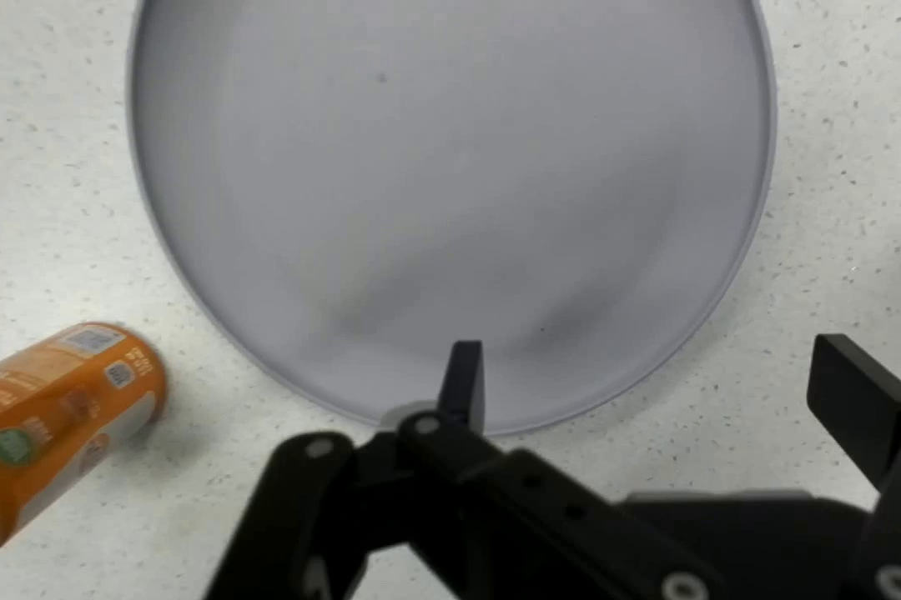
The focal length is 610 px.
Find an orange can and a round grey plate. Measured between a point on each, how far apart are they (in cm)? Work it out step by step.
Orange can: at (80, 388), depth ≈ 23.4 cm
Round grey plate: at (444, 172), depth ≈ 26.3 cm
Offset in the image plane ≈ 16.2 cm
Depth offset = 26.3 − 23.4 = 2.9 cm
Total distance = √(offset in the image plane² + depth offset²) = √(16.2² + 2.9²) = 16.5 cm
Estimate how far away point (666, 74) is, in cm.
25.4
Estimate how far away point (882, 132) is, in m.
0.266
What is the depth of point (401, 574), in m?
0.323
